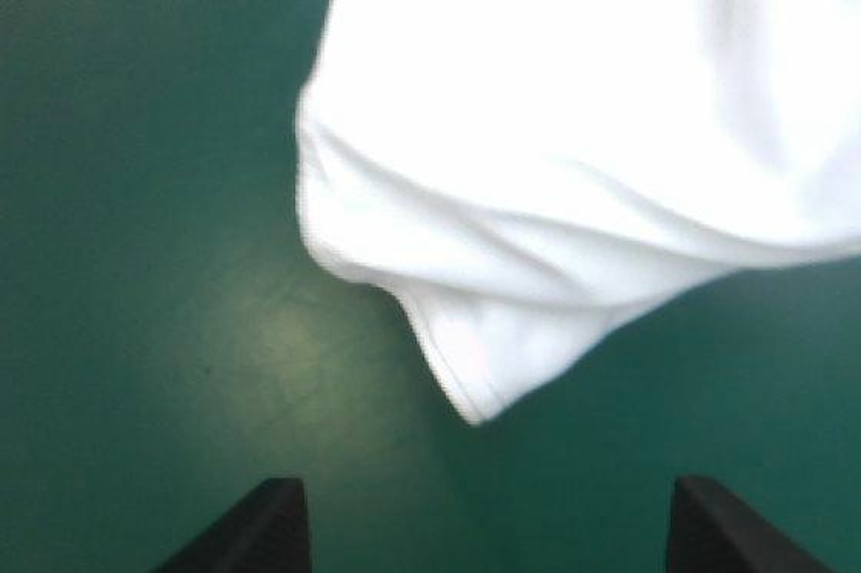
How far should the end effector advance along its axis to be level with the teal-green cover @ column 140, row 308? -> 7.9 centimetres
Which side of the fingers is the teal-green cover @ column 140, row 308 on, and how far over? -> Left by 8.6 centimetres
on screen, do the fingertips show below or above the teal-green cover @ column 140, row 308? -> Below
